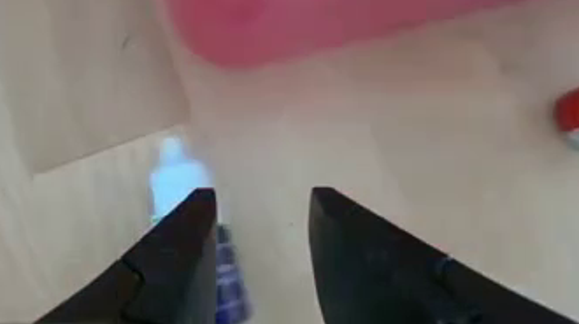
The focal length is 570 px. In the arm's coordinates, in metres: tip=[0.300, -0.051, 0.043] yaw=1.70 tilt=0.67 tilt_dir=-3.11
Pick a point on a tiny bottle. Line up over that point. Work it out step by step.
Tiny bottle: pixel (179, 177)
Spot straight below the gripper: (231, 235)
Gap right in the image ≈ -0.014 m
Gap up in the image ≈ 0.015 m
Image right, in the arm's axes = (cos(yaw), sin(yaw)) = (cos(1.70), sin(1.70)) = (-0.129, 0.992)
Image up, in the arm's axes = (-sin(yaw), cos(yaw)) = (-0.992, -0.129)
Move = gap right × image right + gap up × image up = -0.014 × (-0.129, 0.992) + 0.015 × (-0.992, -0.129) = (-0.013, -0.016) m
Goal = tip + move = (0.300, -0.051) + (-0.013, -0.016) = (0.287, -0.067) m
Length of the move = √((-0.013)² + (-0.016)²) = 0.021 m
Lined up before moving (within 0.02 m)? 0.021 ≥ 0.02, so no
